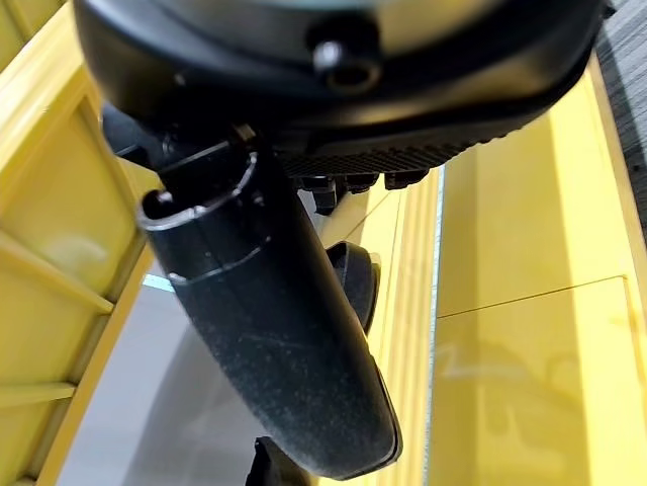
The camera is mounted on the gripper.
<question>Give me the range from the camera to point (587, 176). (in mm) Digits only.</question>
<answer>569</answer>
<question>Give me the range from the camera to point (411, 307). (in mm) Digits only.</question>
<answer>345</answer>
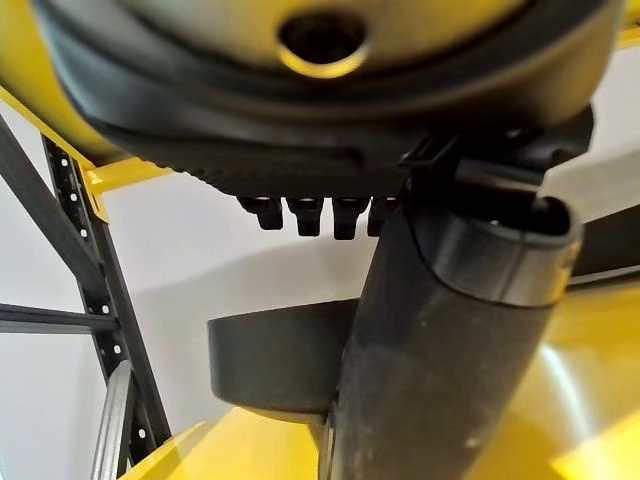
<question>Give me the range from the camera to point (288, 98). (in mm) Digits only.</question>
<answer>49</answer>
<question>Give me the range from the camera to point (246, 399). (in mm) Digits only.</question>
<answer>111</answer>
